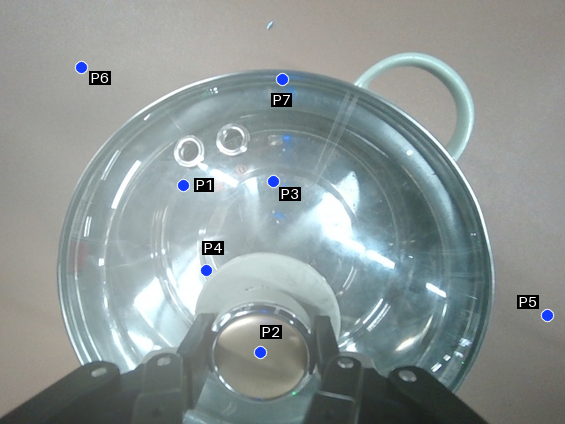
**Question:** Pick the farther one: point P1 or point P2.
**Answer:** point P1

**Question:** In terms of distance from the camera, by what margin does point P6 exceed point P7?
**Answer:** about 131 mm

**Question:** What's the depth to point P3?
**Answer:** about 205 mm

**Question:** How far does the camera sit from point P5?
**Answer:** about 326 mm

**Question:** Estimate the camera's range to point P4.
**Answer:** about 215 mm

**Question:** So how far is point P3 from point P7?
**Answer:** about 61 mm

